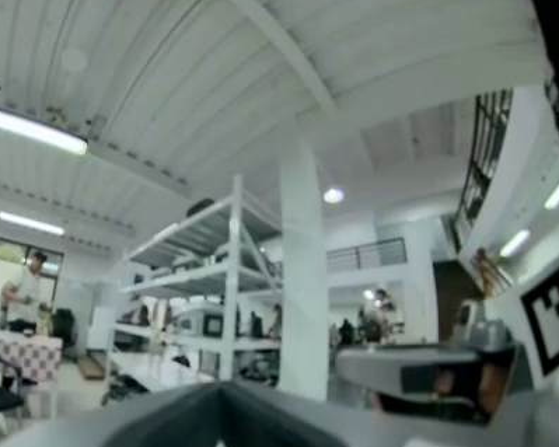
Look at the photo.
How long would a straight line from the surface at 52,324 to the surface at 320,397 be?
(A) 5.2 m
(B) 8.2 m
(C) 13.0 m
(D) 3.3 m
(A)
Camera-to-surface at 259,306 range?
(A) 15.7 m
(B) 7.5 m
(B)
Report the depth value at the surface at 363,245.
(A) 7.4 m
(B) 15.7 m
(A)
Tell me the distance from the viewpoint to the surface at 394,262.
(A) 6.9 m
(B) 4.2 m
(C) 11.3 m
(A)
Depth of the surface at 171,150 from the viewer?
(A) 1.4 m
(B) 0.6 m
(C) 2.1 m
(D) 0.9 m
(C)
